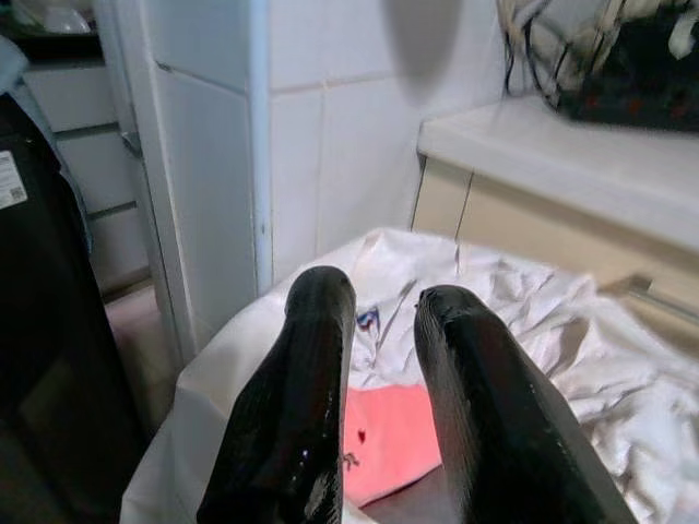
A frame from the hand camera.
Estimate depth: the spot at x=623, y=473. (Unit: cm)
28 cm

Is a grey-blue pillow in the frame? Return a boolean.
False

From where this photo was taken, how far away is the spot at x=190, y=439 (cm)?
27 cm

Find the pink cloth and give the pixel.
x=387, y=438

